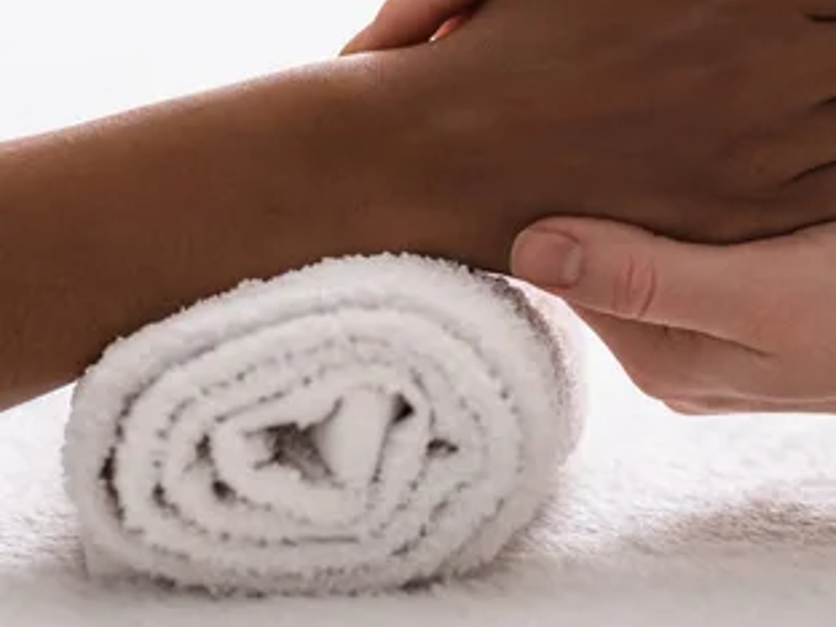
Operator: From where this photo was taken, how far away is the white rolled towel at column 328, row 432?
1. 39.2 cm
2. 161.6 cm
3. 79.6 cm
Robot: 3
